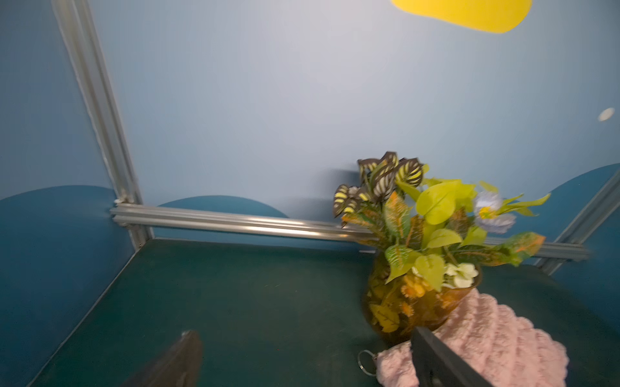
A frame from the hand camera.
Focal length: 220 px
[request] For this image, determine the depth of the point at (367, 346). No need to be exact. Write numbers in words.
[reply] Three hundred ninety-one millimetres.
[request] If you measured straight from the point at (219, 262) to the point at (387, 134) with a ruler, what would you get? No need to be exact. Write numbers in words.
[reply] Four hundred fifty-seven millimetres.
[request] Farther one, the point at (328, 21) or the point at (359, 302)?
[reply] The point at (359, 302).
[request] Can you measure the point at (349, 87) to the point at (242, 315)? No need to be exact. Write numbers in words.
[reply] Four hundred fifty-one millimetres.
